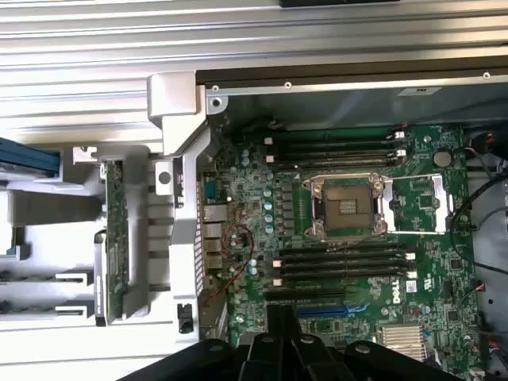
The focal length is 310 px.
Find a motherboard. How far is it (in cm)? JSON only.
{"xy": [330, 229], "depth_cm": 36.2}
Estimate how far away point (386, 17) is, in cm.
38.4
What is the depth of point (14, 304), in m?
0.37
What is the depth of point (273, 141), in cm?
36.0
